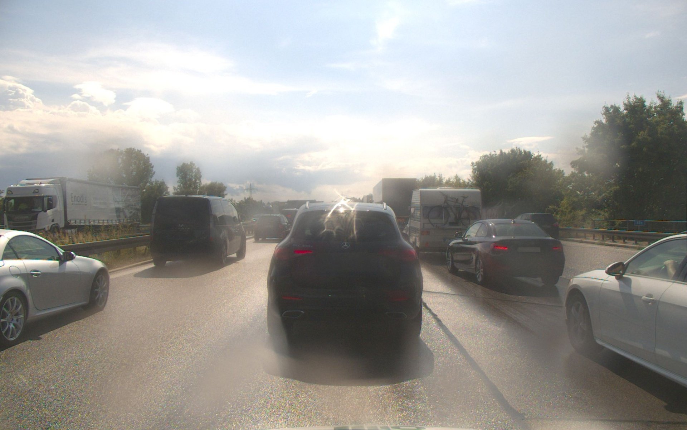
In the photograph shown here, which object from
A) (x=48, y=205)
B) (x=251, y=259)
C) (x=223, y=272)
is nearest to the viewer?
(x=223, y=272)

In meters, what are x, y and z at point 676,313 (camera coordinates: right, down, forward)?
(2.72, 0.80, 4.80)

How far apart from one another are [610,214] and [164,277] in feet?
114

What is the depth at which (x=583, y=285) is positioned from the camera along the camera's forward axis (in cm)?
644

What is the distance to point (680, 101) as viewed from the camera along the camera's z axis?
121ft

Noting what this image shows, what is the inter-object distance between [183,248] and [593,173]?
33.8m

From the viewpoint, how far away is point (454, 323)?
8.47m

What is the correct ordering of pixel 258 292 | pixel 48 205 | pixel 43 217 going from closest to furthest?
pixel 258 292, pixel 43 217, pixel 48 205

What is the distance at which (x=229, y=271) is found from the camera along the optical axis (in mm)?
15452

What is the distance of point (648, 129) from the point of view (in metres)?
36.3

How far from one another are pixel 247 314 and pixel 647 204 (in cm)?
3557

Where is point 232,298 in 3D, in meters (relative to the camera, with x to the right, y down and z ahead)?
(-2.13, 1.51, 10.53)

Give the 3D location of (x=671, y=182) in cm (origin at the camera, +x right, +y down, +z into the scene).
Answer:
(1960, -170, 3509)

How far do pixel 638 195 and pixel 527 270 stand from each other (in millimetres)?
29516

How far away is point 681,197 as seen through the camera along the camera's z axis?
115ft

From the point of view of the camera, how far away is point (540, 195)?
61.0 meters

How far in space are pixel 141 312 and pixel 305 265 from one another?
3.96 meters

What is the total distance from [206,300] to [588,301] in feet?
21.3

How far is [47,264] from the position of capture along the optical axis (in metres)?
7.59

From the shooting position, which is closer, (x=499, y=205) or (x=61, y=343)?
(x=61, y=343)

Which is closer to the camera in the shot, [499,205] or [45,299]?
[45,299]

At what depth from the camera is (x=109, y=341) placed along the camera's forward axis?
696cm

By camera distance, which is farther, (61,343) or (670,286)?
(61,343)
